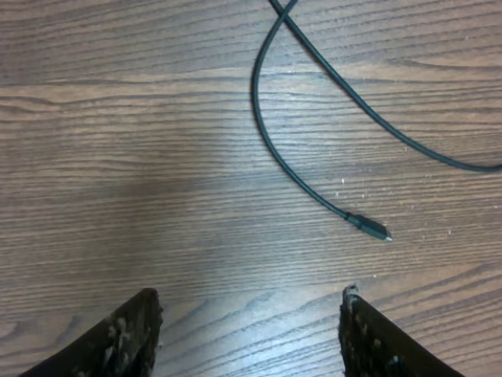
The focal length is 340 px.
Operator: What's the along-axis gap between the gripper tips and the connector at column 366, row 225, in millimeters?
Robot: 148
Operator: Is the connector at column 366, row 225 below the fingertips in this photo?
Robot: no
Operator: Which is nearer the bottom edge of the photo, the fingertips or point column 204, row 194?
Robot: the fingertips
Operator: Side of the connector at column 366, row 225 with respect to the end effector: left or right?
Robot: right
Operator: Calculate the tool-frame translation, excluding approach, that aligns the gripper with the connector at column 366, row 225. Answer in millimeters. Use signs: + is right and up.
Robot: [85, -65]
